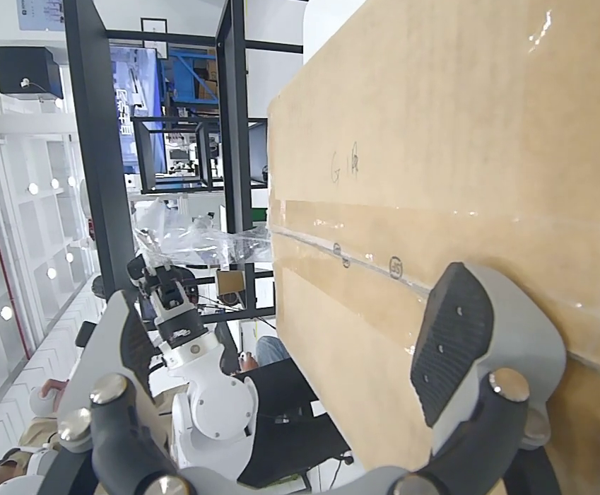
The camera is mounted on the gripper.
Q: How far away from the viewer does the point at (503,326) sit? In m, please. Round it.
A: The point at (503,326) is at a depth of 0.08 m.
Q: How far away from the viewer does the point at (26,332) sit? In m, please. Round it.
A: The point at (26,332) is at a depth of 4.37 m.
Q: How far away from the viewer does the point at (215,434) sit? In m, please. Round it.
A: The point at (215,434) is at a depth of 0.42 m.
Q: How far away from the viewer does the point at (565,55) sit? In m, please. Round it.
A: The point at (565,55) is at a depth of 0.08 m.
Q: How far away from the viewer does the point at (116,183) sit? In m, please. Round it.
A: The point at (116,183) is at a depth of 0.87 m.
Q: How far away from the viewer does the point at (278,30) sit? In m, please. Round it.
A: The point at (278,30) is at a depth of 2.87 m.
